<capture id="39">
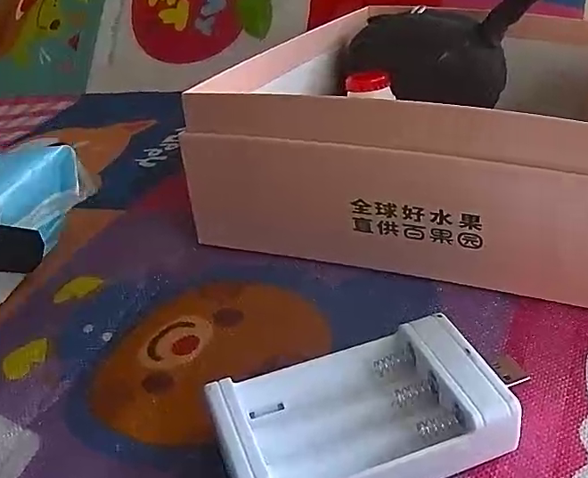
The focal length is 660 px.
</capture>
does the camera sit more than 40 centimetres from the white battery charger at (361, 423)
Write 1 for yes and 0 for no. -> 0
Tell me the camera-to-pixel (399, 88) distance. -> about 34.2 centimetres
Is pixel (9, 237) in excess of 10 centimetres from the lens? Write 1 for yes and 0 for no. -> 1
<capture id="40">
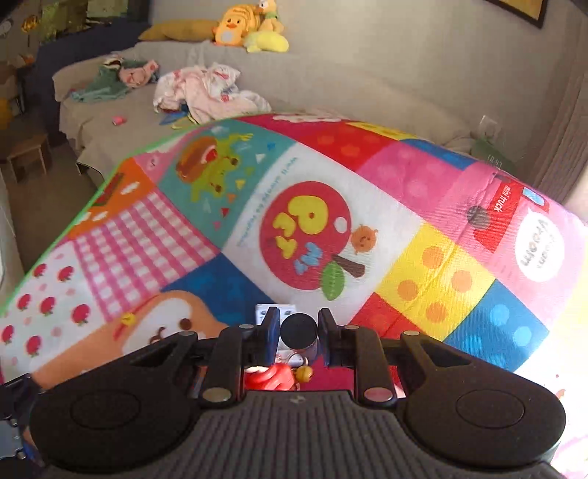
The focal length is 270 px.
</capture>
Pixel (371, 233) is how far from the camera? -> about 30.1 centimetres
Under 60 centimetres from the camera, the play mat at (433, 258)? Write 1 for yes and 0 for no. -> 1
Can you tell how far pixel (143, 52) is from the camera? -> about 133.7 centimetres
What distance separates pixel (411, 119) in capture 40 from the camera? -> about 81.9 centimetres
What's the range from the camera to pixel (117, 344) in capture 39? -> about 23.6 centimetres
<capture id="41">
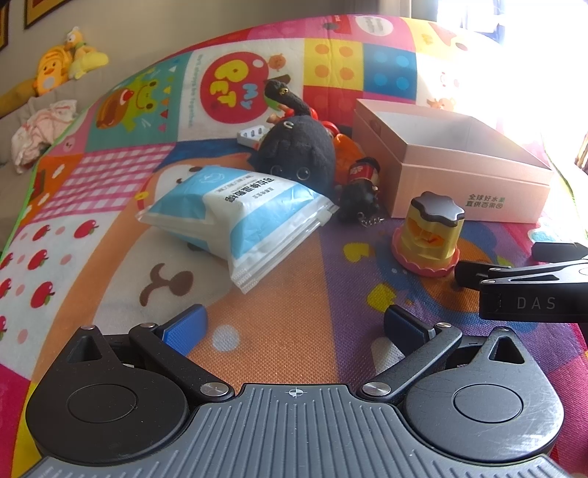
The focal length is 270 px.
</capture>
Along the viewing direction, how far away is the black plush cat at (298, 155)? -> about 20.4 centimetres
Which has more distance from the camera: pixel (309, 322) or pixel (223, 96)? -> pixel (223, 96)
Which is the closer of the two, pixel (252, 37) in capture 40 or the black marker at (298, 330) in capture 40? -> the black marker at (298, 330) in capture 40
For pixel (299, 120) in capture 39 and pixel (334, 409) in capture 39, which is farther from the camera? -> pixel (299, 120) in capture 39
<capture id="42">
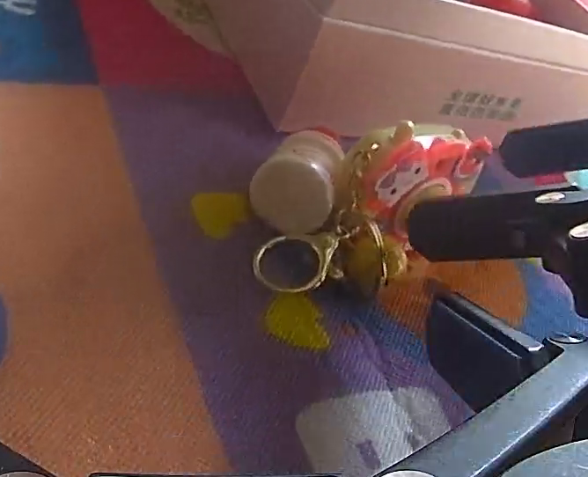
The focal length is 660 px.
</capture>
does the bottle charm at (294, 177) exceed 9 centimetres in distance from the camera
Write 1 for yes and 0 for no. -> 1
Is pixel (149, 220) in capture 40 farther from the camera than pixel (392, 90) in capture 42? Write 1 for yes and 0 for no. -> 1
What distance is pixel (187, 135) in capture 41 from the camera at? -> about 39.3 centimetres
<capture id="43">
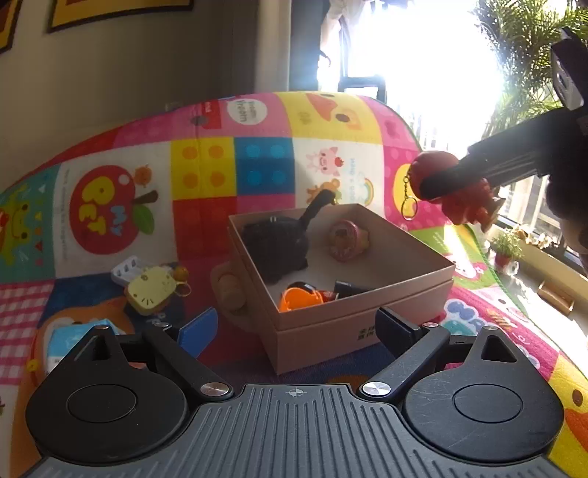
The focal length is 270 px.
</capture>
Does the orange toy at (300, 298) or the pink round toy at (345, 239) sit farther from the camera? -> the pink round toy
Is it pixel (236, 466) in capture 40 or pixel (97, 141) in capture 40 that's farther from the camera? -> pixel (97, 141) in capture 40
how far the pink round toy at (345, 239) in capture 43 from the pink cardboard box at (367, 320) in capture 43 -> about 16.7 centimetres
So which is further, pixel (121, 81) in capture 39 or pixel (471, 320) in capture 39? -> pixel (121, 81) in capture 39
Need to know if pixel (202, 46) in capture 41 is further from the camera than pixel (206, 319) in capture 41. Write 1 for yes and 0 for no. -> 1
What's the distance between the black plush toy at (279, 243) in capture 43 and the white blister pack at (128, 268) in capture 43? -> about 20.8 centimetres
